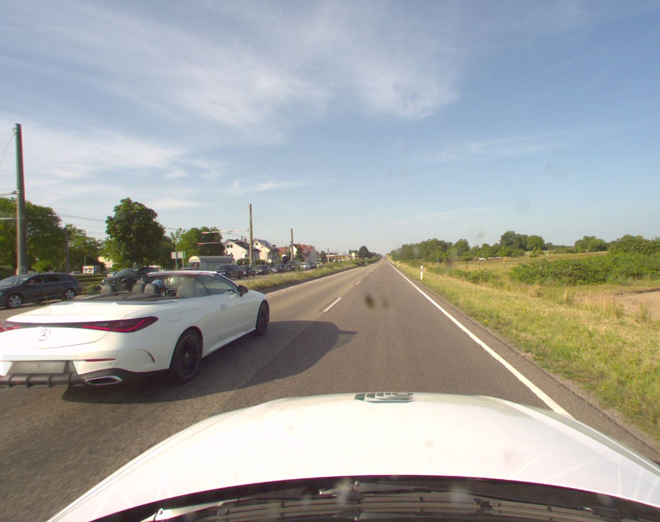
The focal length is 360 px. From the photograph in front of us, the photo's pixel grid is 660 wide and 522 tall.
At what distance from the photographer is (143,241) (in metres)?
31.1

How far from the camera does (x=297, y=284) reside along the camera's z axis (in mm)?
24179

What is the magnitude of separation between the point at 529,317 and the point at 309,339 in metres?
5.78

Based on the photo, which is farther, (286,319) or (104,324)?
(286,319)

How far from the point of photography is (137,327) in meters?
4.08

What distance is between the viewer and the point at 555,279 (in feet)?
74.3

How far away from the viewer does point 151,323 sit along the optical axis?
4.34 m

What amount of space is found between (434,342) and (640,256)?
37281 mm

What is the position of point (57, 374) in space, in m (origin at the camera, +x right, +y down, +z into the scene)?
(-2.14, 0.90, 3.24)

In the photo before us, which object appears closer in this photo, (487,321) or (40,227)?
(487,321)

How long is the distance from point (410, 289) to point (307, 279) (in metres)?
10.7

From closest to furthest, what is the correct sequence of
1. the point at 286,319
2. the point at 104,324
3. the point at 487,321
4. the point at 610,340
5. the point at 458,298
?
the point at 104,324
the point at 610,340
the point at 487,321
the point at 286,319
the point at 458,298

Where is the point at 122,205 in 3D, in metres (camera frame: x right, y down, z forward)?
(-16.87, -4.60, 32.53)

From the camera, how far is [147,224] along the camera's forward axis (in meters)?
31.6

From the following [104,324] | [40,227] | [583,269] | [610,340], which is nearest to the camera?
[104,324]

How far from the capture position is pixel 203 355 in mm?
5367

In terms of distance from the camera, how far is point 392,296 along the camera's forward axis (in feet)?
50.7

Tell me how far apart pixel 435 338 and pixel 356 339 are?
159 centimetres

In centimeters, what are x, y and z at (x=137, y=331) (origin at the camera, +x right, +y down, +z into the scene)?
(-194, 72, 405)

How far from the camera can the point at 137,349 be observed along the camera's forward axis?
392 centimetres

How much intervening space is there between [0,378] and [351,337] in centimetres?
527

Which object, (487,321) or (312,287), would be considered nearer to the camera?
(487,321)

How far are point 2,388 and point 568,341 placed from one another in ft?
24.9
